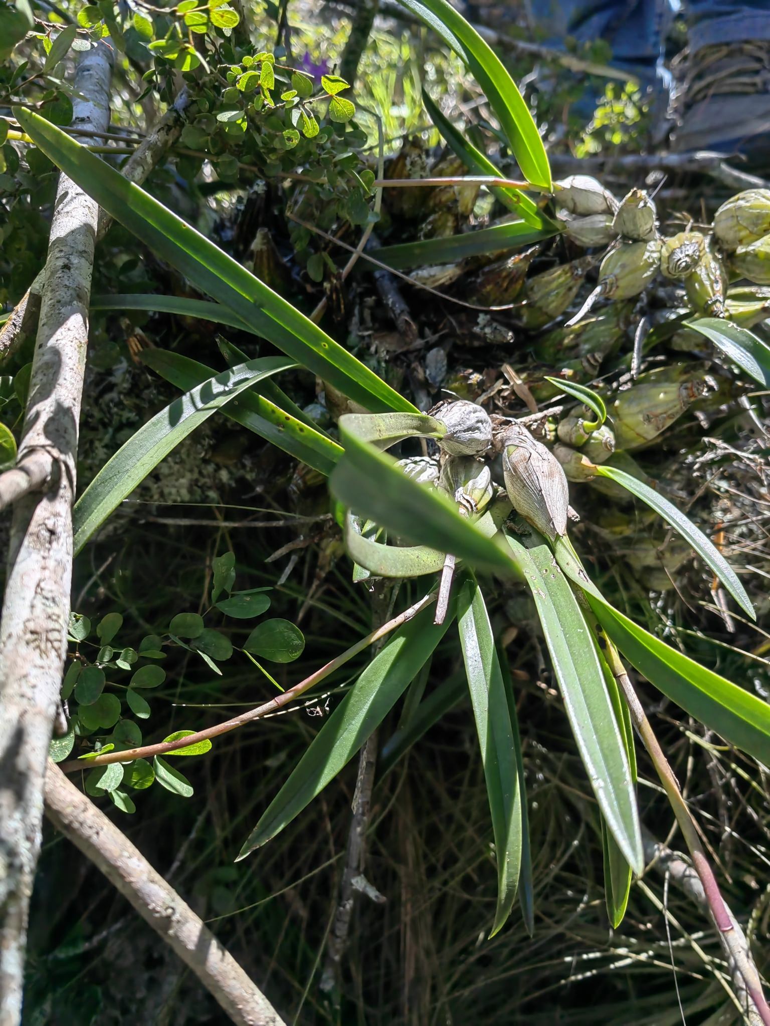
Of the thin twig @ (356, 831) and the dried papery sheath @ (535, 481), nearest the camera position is the dried papery sheath.
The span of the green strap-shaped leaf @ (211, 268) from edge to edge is 0.8 inches.
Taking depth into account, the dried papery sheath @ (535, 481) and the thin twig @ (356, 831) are 8.6 inches apart.
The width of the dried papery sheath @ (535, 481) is 1.1 inches.
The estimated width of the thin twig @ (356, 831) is 0.3 inches.
